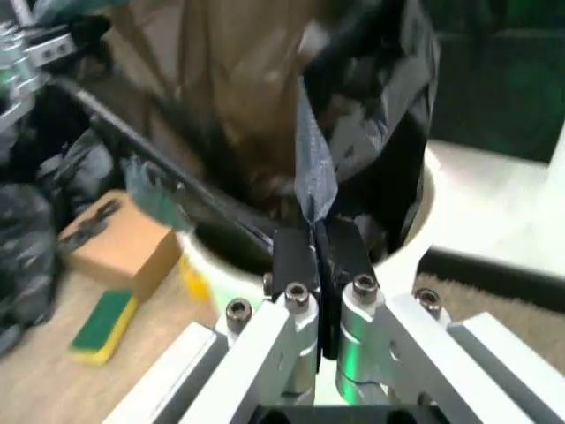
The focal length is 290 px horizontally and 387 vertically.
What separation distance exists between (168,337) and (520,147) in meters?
0.582

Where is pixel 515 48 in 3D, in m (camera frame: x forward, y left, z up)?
(0.320, -0.268, 0.139)

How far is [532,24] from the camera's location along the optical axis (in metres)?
0.305

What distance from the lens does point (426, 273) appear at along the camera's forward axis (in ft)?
1.744

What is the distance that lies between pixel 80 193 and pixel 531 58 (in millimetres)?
942

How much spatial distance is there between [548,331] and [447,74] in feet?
1.113

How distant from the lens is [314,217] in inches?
4.68

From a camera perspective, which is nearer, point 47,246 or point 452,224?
point 452,224

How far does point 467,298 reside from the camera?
19.19 inches

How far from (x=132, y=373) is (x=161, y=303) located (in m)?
0.119

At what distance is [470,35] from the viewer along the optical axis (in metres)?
0.335

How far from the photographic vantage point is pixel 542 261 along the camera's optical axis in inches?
16.97

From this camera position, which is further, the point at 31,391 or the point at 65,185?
the point at 65,185

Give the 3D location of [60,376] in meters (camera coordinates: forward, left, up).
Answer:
(0.496, 0.379, -0.214)

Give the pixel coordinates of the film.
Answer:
[313,177]

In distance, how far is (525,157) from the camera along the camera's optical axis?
35.6 cm

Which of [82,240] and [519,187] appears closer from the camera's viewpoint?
[519,187]

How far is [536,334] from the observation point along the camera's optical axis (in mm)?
431
